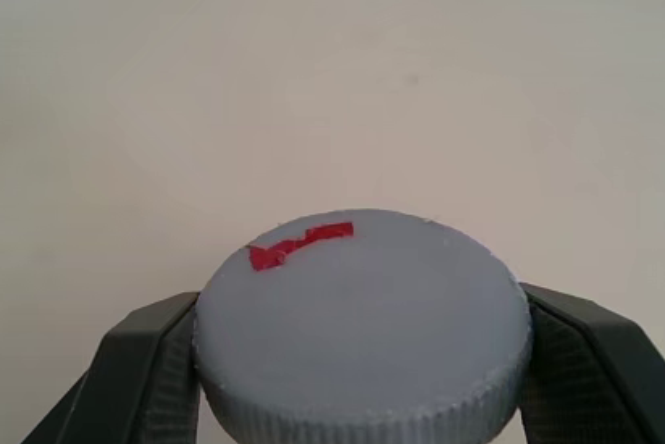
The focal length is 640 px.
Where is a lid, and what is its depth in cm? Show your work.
Position in the image: (362, 341)
Edge pixels: (194, 343), (530, 343)
Apparent size = 530 - 194 = 336 px
Actual size ≈ 4.4 cm
Distance from the camera = focal length · actual size / apparent size = 640 · 4.4 / 336 = 8.4 cm
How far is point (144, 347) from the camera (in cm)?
7.4
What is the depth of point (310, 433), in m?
0.072
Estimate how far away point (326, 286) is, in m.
0.090
